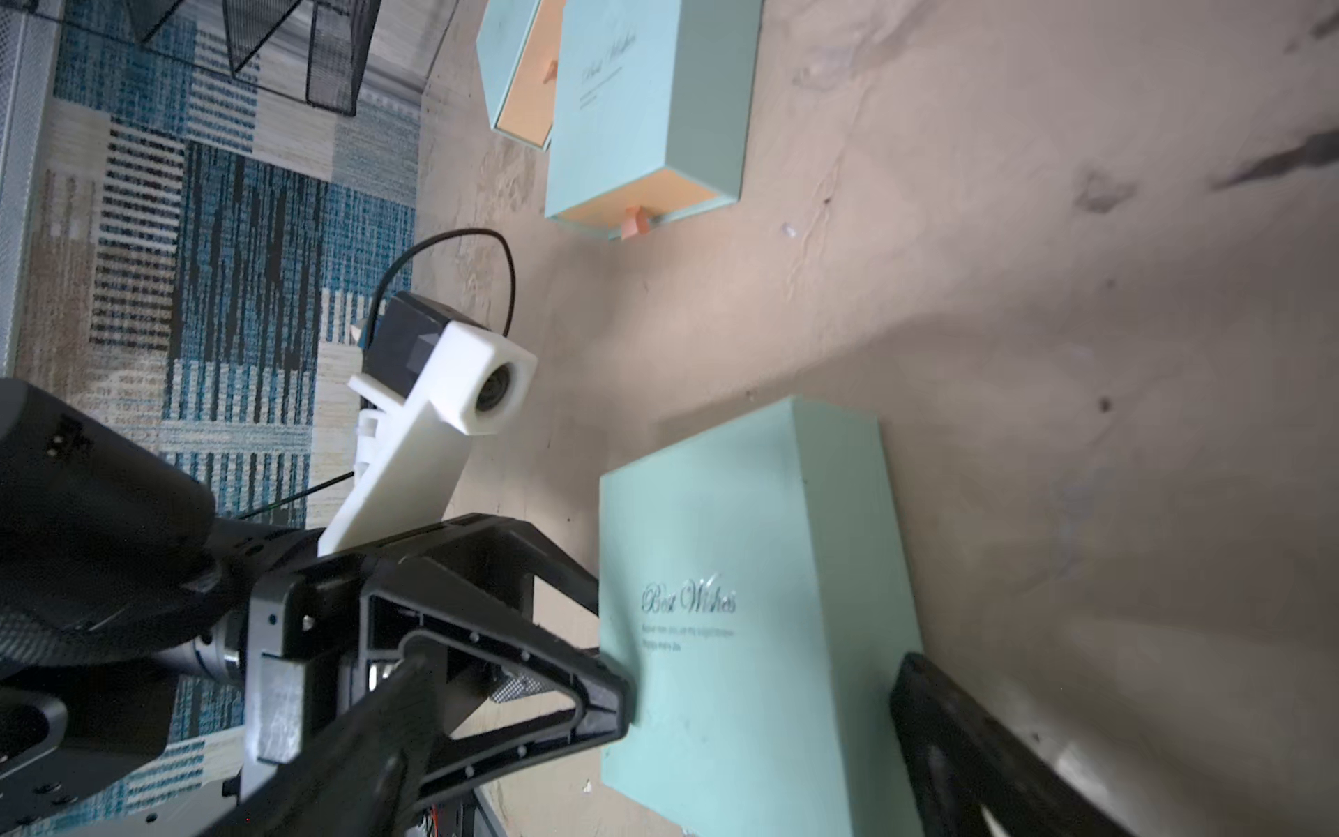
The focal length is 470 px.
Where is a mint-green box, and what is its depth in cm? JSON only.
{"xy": [760, 632], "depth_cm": 10.6}
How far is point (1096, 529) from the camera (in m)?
0.10
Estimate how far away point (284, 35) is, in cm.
60.3
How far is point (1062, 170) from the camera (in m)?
0.10
